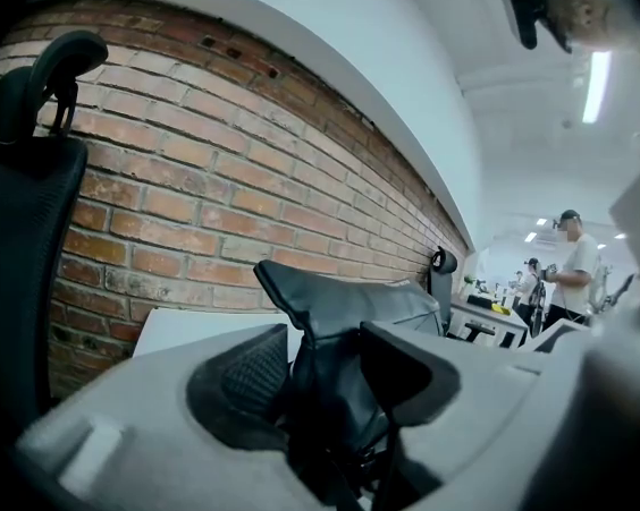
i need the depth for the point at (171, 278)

Around 30.1 centimetres.

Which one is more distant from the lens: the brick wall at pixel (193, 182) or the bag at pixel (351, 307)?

The brick wall, by depth.

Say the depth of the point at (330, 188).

It's roughly 48.8 centimetres from the lens.

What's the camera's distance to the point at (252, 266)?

Close to 40.3 centimetres.

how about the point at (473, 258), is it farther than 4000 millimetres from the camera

no

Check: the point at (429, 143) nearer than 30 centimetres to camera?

no

